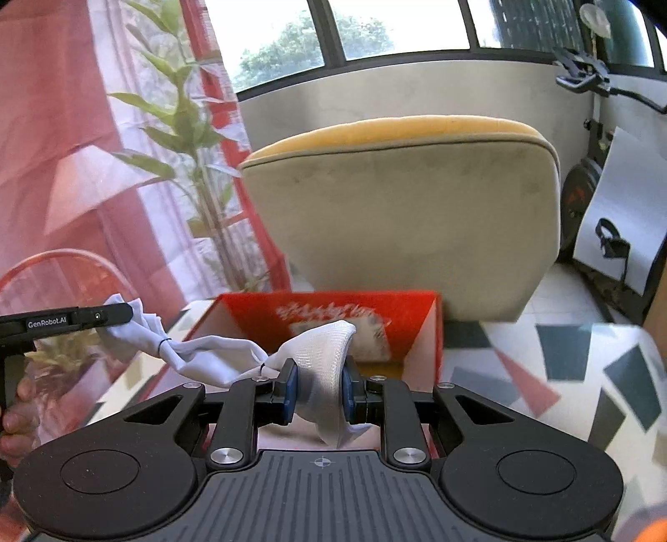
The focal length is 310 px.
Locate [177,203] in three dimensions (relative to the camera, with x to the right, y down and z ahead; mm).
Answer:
(-327, -205, 652)

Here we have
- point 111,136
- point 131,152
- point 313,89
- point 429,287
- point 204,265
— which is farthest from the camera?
point 313,89

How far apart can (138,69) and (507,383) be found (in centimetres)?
90.1

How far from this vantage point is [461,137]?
0.801 feet

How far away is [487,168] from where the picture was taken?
0.260 meters

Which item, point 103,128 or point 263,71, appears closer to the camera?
point 103,128

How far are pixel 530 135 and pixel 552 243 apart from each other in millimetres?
190

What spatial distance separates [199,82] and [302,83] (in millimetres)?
886

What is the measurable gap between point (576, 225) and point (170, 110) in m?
1.566

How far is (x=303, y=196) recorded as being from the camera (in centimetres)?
36.9

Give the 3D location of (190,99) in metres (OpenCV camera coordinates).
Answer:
(-0.316, -0.477, 0.616)

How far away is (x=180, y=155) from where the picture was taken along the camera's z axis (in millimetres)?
632

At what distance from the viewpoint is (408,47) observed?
3.815 ft

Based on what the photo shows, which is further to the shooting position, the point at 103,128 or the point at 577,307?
the point at 577,307

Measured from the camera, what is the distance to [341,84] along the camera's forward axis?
4.164 feet

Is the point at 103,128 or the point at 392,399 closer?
the point at 392,399

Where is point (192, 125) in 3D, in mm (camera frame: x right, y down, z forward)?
(-308, -410, 643)

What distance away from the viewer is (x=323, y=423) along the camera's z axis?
12.0 cm

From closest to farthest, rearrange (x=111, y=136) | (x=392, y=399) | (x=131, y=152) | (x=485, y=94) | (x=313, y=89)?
1. (x=392, y=399)
2. (x=111, y=136)
3. (x=131, y=152)
4. (x=485, y=94)
5. (x=313, y=89)

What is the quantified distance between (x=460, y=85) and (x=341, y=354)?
60.52 inches

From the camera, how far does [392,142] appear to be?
271 millimetres

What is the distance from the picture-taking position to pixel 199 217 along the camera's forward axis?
2.340 feet

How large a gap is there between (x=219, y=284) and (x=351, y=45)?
4.585 feet
